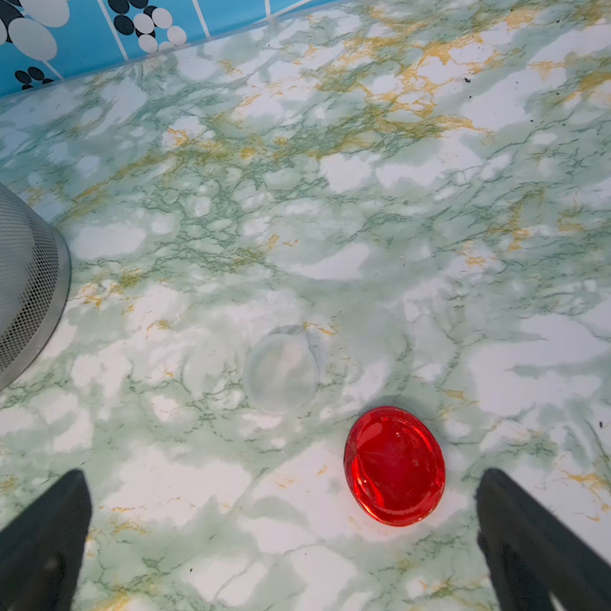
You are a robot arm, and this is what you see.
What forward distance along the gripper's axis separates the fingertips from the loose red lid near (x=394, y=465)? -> 11.2 centimetres
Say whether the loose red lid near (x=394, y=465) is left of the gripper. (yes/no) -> no
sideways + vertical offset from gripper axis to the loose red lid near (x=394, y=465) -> 7.6 centimetres to the right, 13.1 centimetres down
